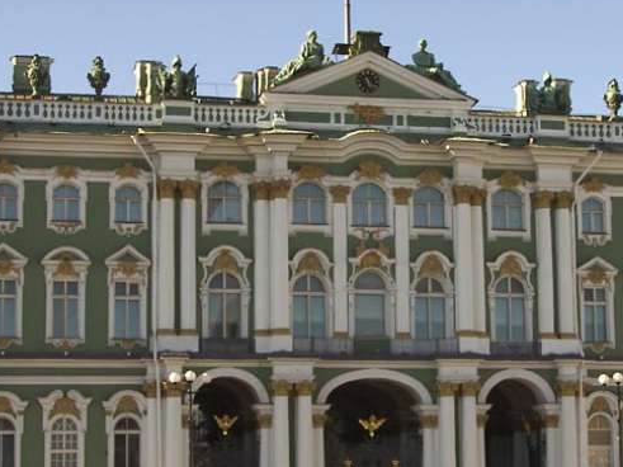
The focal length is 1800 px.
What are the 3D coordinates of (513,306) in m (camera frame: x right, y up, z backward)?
(8.02, -2.90, -71.20)

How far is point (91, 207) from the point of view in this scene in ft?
226

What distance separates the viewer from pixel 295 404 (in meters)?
67.7

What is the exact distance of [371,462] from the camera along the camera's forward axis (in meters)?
70.9

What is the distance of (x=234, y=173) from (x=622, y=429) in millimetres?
18545

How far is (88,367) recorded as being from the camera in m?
67.5

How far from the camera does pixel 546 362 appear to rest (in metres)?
70.4

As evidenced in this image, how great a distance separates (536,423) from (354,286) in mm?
9375

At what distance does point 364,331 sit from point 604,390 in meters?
10.2

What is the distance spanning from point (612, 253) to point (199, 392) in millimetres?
17615

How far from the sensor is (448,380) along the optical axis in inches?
2702

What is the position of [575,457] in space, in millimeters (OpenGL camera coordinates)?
(10331, -8769, -69936)

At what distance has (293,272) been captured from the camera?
6910 cm

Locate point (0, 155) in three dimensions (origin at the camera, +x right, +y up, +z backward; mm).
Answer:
(-11736, 2945, -68242)

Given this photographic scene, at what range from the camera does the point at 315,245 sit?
69.7 meters

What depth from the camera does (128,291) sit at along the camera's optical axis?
225 feet

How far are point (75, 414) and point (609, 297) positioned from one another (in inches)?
859

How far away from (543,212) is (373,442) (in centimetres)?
1141
